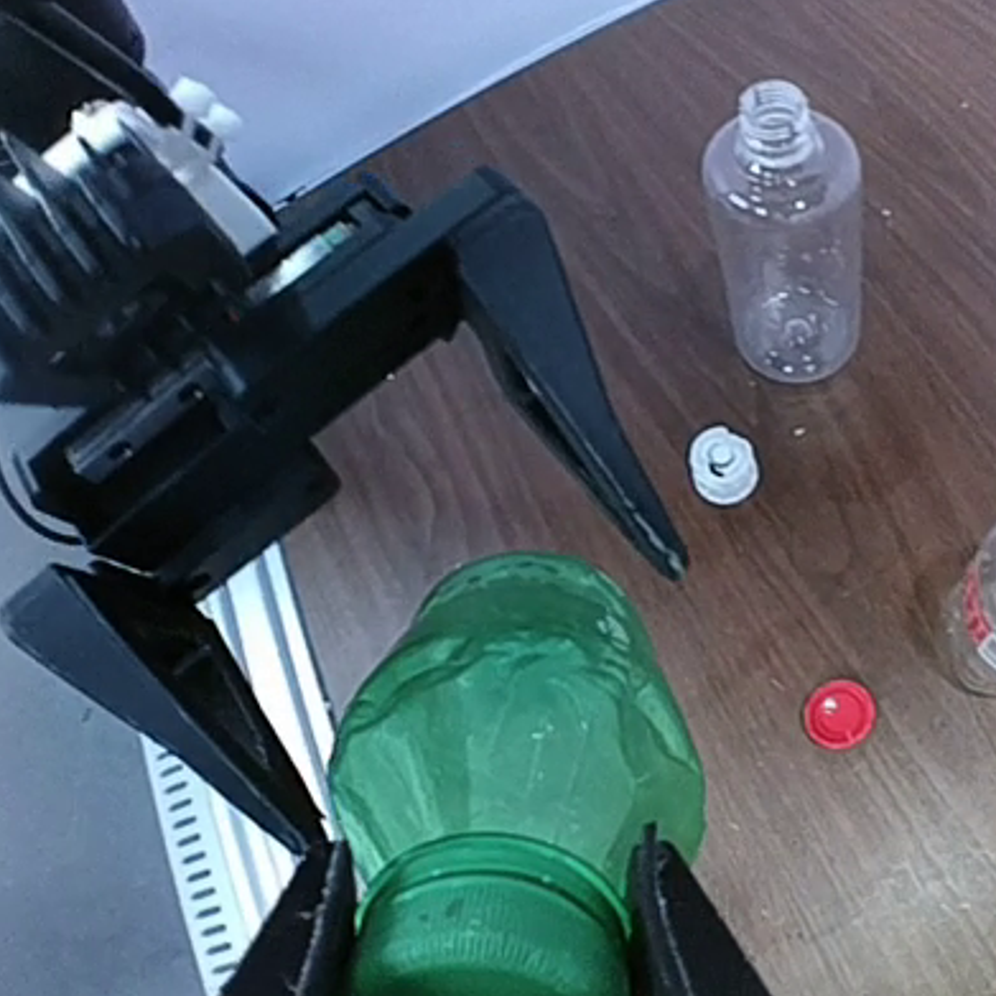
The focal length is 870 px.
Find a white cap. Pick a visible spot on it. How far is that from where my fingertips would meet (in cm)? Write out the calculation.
Where the fingertips would meet: at (489, 890), depth ~ 9.2 cm
White cap: at (722, 457), depth ~ 40.8 cm
Forward = object depth - fingertip depth = 40.8 - 9.2 = 31.6 cm
Right of the fingertips ~ 11.7 cm
Down from the fingertips ~ -4.0 cm
Total distance = sqrt(forward**2 + right**2 + down**2) = sqrt(31.6**2 + 11.7**2 + (-4.0)**2) = 33.9 cm
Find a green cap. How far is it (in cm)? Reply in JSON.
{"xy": [495, 936], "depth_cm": 7.1}
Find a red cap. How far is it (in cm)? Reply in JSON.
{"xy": [839, 711], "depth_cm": 35.5}
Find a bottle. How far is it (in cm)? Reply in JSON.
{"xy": [778, 166], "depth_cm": 31.8}
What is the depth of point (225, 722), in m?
0.178
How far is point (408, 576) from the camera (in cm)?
46.7
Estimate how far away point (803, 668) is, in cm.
37.1
